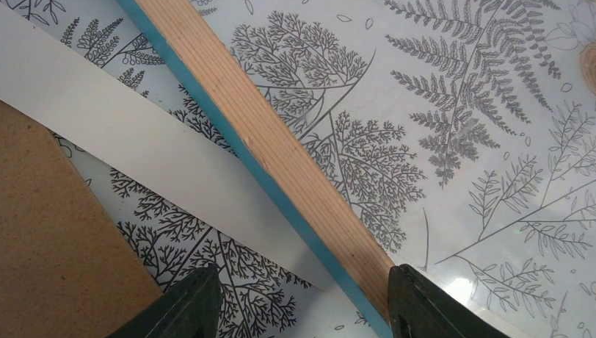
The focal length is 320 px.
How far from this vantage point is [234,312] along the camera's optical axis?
0.342 feet

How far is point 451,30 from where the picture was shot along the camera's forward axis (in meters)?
0.16

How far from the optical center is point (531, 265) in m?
0.14

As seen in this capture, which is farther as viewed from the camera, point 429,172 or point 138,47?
point 429,172

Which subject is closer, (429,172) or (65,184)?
(65,184)

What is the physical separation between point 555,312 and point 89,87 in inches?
8.09

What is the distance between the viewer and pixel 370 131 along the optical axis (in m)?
0.13

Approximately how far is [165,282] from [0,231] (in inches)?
1.95

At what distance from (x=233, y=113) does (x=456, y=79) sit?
10.8 cm

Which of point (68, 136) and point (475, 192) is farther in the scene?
point (475, 192)

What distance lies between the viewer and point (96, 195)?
101mm

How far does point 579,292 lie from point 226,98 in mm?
174

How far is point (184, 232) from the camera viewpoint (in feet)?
0.35

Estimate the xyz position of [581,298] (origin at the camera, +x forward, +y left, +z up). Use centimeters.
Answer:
(14.2, -12.7, -5.8)

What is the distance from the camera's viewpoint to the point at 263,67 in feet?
0.41

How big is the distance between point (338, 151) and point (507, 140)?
8.7 cm

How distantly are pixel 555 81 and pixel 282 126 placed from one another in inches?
6.15

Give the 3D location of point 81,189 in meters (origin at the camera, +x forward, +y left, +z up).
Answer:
(0.099, 0.069, -0.007)

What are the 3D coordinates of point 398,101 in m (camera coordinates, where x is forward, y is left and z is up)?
(0.139, -0.044, 0.030)

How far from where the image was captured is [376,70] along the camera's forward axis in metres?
0.14

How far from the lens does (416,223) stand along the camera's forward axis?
128 mm
